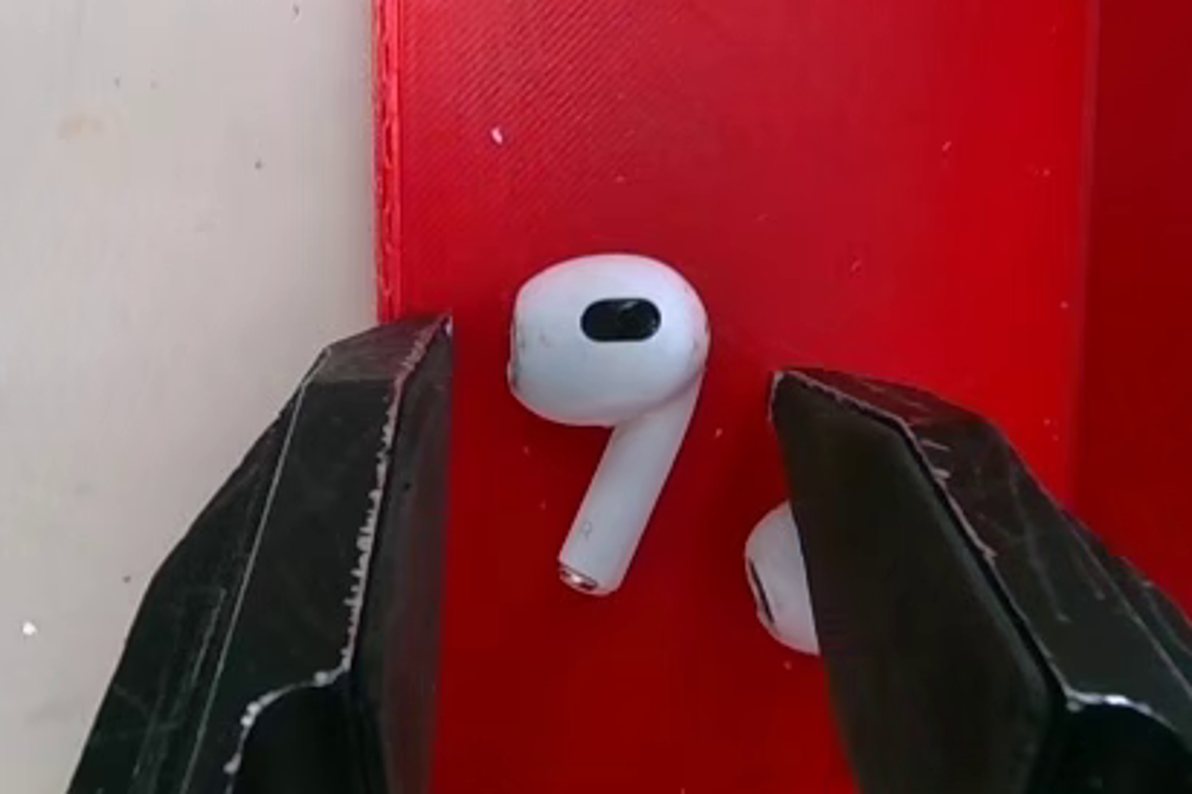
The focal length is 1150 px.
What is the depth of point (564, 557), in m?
0.107
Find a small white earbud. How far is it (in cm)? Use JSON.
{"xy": [607, 326], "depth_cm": 9.8}
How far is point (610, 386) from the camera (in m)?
0.099
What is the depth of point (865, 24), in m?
0.110
